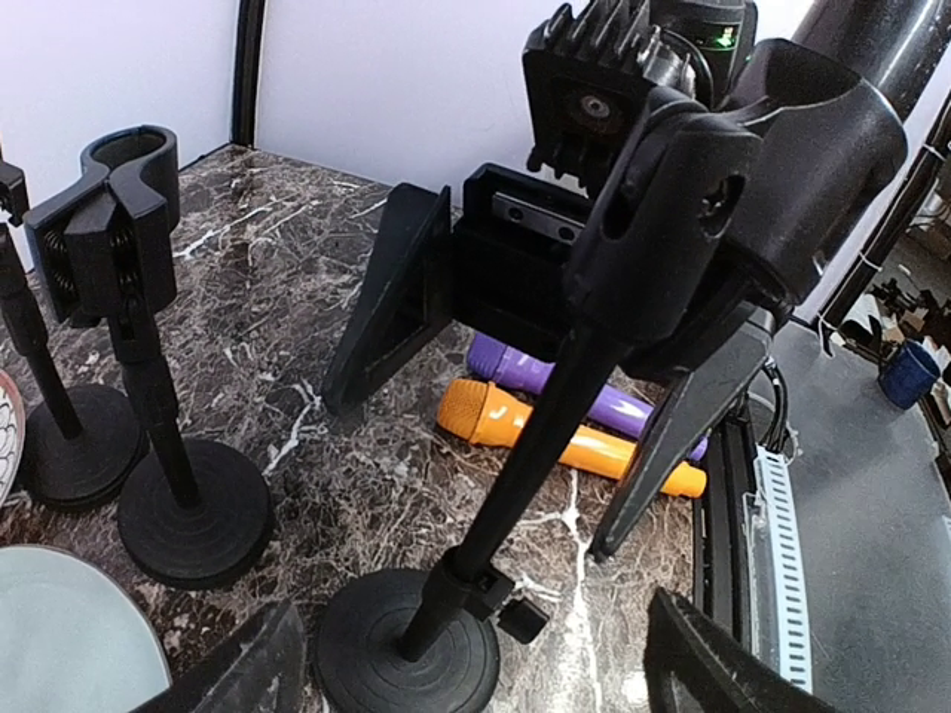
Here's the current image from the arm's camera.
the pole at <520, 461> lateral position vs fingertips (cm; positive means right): +1
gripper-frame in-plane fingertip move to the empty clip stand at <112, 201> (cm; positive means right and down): (-12, -8)
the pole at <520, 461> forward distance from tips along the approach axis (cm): 4
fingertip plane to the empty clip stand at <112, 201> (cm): 9
